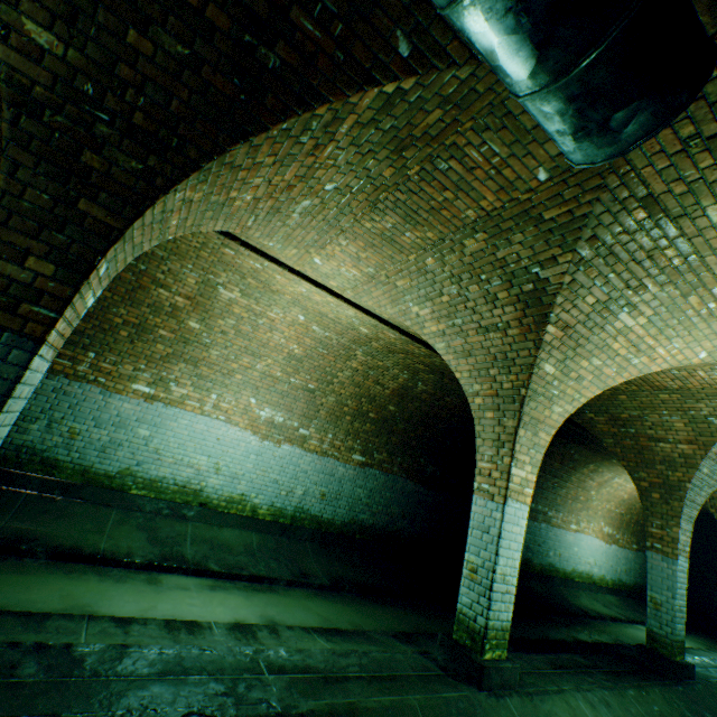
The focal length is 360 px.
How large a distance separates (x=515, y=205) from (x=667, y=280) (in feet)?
5.81

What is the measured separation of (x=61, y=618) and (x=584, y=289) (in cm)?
604

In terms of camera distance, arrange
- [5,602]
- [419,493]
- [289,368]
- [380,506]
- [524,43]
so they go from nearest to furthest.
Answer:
[524,43] → [5,602] → [289,368] → [380,506] → [419,493]

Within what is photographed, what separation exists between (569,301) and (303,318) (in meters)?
4.75

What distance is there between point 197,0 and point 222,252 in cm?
377

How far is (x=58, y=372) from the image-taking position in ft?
20.0

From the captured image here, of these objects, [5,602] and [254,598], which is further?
[254,598]

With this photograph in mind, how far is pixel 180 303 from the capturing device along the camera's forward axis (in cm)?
666

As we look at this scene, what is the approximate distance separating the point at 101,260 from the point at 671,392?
7.96 metres

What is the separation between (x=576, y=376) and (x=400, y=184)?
3.17 m

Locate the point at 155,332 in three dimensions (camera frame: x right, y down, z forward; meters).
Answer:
(-3.82, -0.49, 6.74)

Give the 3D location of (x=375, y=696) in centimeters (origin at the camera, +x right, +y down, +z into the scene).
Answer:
(15, 283, 300)

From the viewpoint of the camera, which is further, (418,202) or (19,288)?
(418,202)

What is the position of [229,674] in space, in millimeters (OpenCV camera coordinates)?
(-984, 2407, 2727)

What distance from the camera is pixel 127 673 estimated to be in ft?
7.97

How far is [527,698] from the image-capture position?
3.76 m

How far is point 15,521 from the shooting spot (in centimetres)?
508

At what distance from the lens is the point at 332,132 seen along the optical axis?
109 inches

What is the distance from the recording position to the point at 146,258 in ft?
20.0

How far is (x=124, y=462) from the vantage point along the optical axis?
6.46 meters

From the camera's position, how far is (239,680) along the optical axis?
2697 millimetres

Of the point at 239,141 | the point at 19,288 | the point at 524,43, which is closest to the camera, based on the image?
the point at 524,43

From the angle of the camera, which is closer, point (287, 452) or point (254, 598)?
point (254, 598)
